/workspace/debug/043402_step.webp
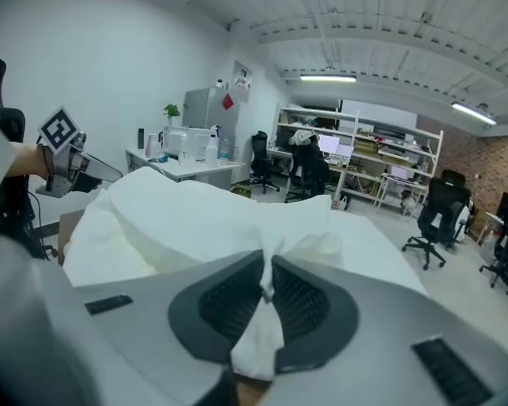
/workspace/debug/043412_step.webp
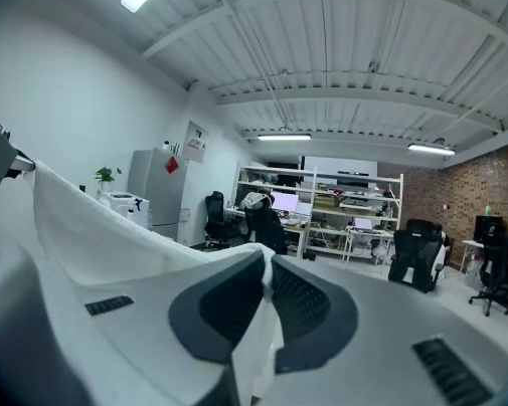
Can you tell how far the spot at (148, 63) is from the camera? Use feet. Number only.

4.2

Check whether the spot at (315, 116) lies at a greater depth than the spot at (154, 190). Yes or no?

Yes.

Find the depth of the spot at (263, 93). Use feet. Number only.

6.7

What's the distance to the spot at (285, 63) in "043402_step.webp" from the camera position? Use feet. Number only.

8.3

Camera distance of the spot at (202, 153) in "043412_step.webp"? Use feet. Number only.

7.9

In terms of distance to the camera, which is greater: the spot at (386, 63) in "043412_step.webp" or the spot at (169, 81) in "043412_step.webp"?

spot at (169, 81) in "043412_step.webp"

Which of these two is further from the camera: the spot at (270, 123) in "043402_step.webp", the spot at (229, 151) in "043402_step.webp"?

spot at (270, 123) in "043402_step.webp"

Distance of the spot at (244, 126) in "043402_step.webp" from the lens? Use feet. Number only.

8.0

